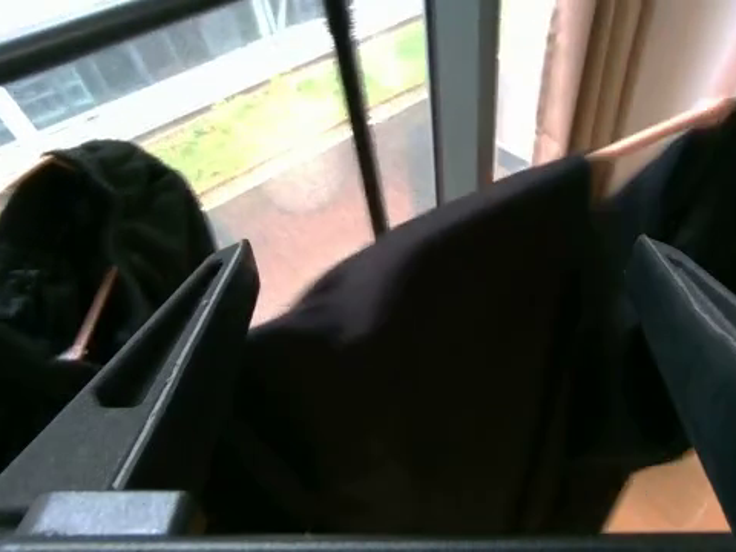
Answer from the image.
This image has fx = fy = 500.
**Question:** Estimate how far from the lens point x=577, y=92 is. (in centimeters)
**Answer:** Approximately 101.1 centimeters.

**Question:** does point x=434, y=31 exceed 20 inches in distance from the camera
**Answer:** Yes

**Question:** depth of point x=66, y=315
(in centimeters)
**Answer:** About 41.5 centimeters from the camera.

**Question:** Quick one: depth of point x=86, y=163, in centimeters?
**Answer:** It's 42.6 centimeters away.

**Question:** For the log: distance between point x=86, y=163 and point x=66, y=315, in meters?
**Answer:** Just about 0.125 meters.

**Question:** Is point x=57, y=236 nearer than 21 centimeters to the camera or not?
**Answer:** No

